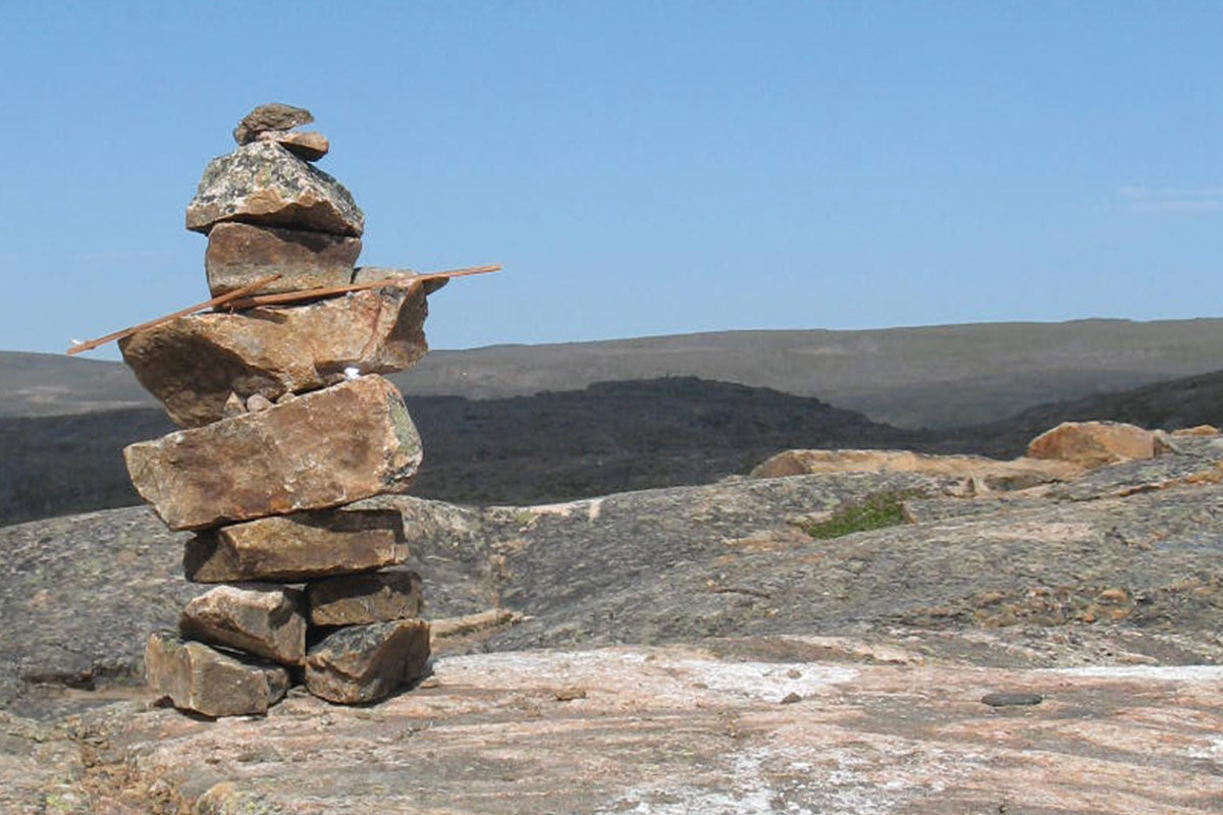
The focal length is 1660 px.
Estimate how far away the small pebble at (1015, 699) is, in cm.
1010.2
